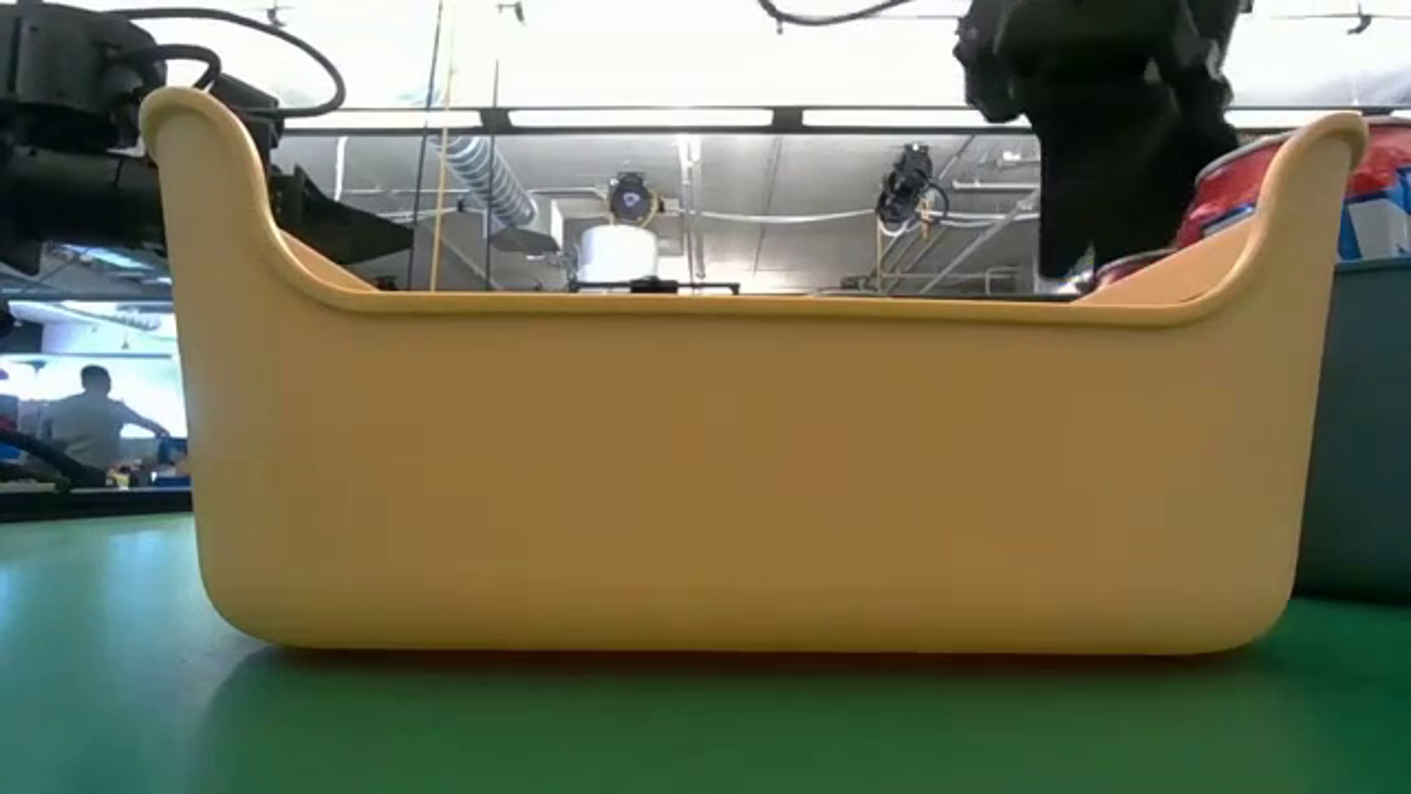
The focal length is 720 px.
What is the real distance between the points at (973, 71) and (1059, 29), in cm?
9.6
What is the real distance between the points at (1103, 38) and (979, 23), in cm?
9.6
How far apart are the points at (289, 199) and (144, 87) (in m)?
0.12
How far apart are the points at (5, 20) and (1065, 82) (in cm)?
56.0
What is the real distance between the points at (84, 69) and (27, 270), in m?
0.12
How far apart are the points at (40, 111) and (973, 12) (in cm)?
50.7
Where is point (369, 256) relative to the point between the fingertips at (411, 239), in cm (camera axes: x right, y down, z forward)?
-2.5, 1.4, -0.8
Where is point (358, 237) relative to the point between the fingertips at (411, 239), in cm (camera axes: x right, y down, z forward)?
-2.4, 0.4, -2.6
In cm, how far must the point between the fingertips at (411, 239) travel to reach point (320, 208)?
5.7
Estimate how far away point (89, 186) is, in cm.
40.2
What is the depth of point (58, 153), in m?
0.40
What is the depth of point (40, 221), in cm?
40.1
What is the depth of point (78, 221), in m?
0.41
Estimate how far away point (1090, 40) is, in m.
0.25
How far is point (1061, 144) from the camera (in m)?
0.30
